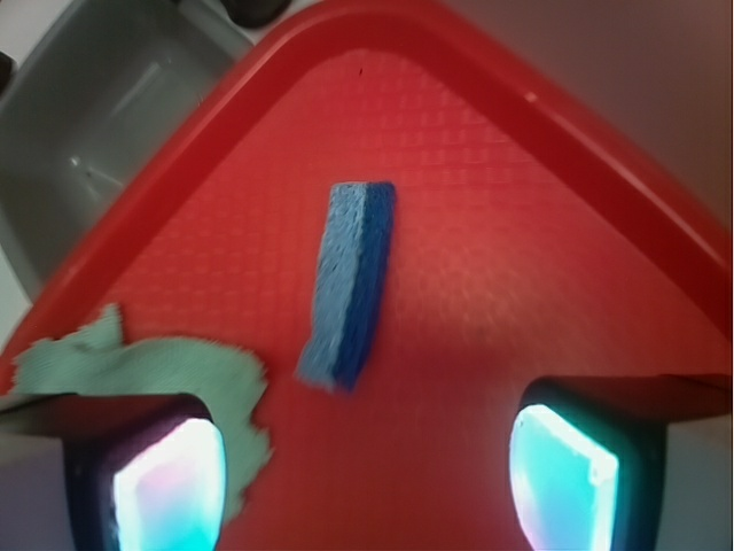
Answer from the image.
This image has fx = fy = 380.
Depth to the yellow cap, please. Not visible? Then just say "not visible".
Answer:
not visible
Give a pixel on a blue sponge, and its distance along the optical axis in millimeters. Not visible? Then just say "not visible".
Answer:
(351, 285), 160 mm
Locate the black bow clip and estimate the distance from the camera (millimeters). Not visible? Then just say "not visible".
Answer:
not visible
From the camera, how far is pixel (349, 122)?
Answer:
Roughly 179 mm.
